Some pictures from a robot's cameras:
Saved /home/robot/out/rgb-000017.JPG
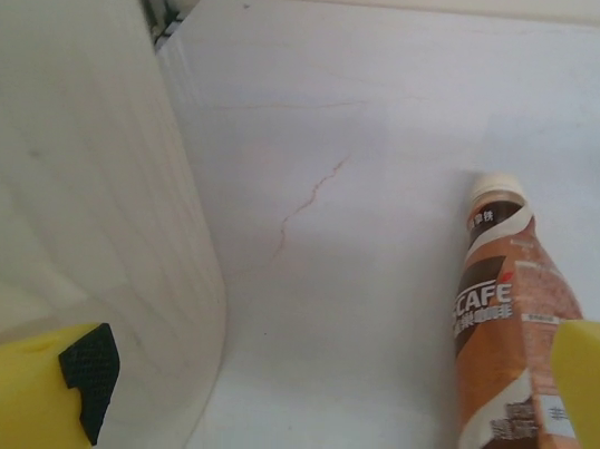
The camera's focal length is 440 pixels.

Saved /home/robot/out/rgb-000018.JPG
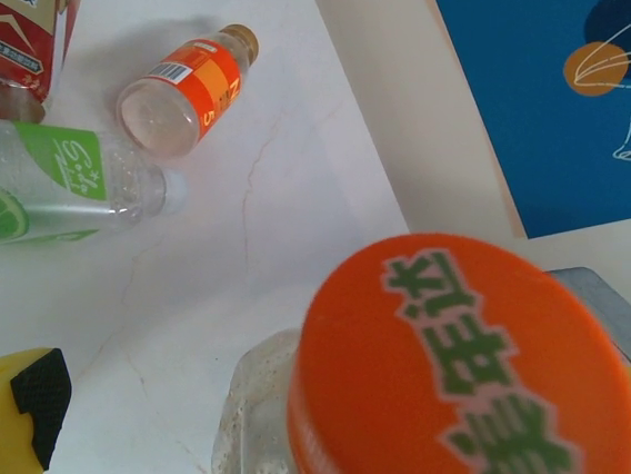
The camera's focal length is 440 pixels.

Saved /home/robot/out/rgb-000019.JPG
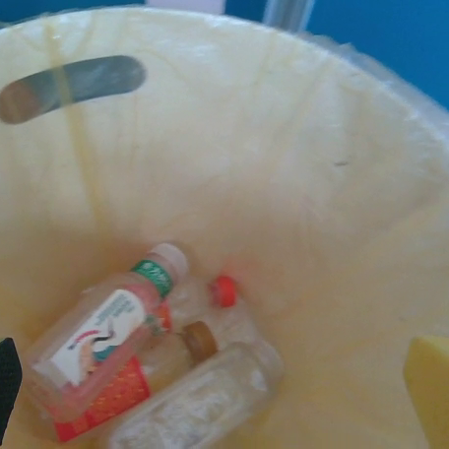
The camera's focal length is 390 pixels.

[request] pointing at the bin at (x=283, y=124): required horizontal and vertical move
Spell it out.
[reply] five centimetres right / two centimetres up
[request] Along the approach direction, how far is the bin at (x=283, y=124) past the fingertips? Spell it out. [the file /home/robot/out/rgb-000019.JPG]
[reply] seventeen centimetres
